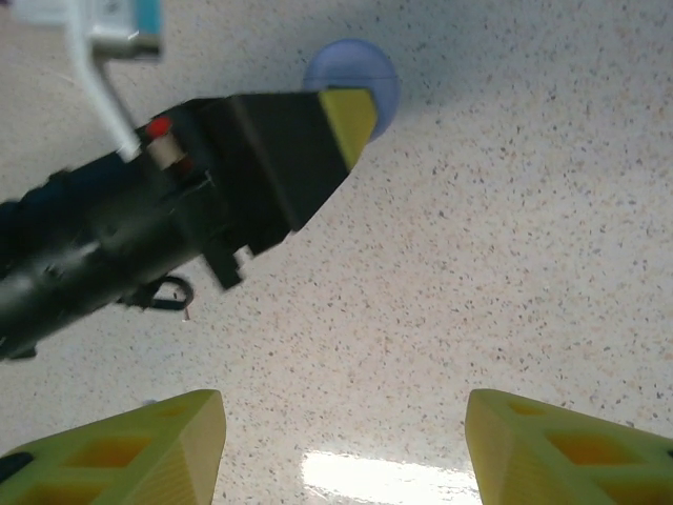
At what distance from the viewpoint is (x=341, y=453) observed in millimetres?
316

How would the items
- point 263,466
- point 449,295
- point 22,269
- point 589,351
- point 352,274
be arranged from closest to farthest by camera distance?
point 22,269 < point 589,351 < point 449,295 < point 352,274 < point 263,466

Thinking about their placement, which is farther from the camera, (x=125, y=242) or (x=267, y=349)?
(x=267, y=349)

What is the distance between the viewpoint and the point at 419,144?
0.303 meters

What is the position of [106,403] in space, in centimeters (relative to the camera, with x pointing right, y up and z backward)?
(-24.9, -15.8, -43.9)

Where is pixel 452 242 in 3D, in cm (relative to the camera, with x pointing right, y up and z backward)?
(8.0, 1.0, -28.8)

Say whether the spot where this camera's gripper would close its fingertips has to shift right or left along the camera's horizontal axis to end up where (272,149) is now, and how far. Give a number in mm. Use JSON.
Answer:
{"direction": "left", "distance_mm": 26}

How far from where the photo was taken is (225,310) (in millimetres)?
375

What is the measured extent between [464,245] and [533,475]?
233 mm

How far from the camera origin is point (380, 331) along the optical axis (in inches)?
12.13

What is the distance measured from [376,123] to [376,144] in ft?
0.407

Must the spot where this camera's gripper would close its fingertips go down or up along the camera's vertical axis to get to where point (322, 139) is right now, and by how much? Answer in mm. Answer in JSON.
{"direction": "up", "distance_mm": 81}

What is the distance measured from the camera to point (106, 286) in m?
0.158

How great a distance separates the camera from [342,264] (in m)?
0.325

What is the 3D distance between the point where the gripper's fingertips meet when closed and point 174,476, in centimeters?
3.8

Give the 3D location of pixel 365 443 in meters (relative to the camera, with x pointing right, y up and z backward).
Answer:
(0.021, -0.140, -0.308)

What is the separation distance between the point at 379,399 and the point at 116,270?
0.213 meters

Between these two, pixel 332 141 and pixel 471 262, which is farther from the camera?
pixel 471 262

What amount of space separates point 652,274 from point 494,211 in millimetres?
96

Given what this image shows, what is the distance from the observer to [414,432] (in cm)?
29.2

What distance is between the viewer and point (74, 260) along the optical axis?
0.151m

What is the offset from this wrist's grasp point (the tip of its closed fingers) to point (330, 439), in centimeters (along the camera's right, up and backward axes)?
(-0.7, -10.8, -22.8)

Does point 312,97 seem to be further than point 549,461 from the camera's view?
Yes

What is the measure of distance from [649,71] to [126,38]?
11.05 inches

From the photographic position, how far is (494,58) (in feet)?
0.929

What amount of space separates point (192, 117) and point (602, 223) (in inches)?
9.39

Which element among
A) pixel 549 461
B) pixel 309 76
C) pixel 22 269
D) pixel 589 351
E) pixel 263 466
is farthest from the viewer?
pixel 263 466
